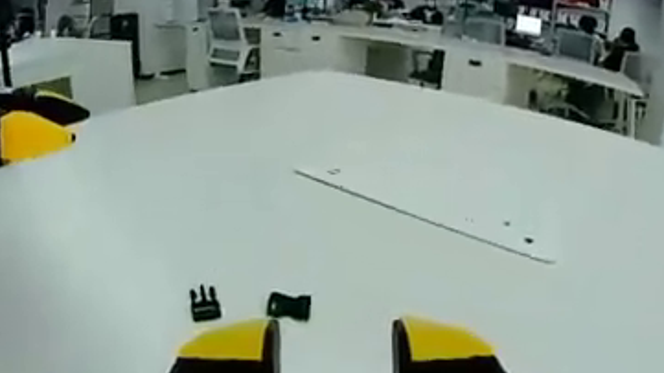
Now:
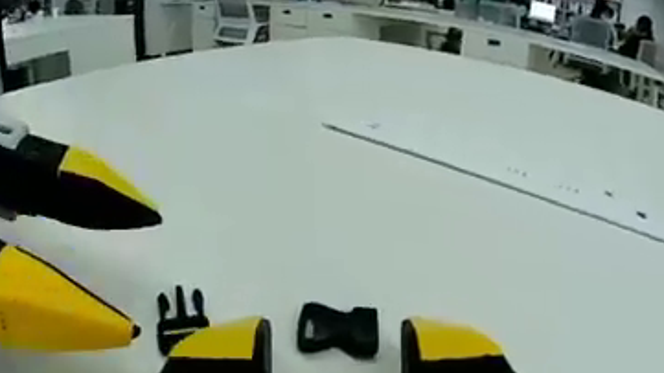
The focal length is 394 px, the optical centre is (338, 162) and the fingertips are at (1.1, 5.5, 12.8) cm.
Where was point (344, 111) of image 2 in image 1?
[314, 155]
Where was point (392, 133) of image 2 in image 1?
[349, 179]
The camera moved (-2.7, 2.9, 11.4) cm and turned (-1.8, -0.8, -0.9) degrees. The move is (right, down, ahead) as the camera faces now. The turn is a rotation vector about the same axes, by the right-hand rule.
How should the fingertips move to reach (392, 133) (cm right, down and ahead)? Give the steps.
Same point in image 1: (349, 179)
Lens distortion: small
With the camera's turn undone = (349, 179) rotated by (1.8, 0.8, 0.9) degrees = (354, 167)
Parallax in x = 354 - 392 = -38 px
Pixels from centre = 354 - 338 = 16 px
Depth = (focal length * move right - pixels from centre * move ahead) / parallax = (394 * (-2.7) - 16 * 11.4) / (-38) = (-1063.8 - 182.4) / (-38) = -1246.2 / (-38) = 32.8 cm
Right of the camera: about 4.6 cm
Down from the camera: about -2.5 cm
From the fingertips = (right, down, depth) - fingertips = (4.6, -2.5, 32.8) - (1.1, 5.5, 12.8) = (3.5, -8.0, 20.0) cm
Between the fingers? no
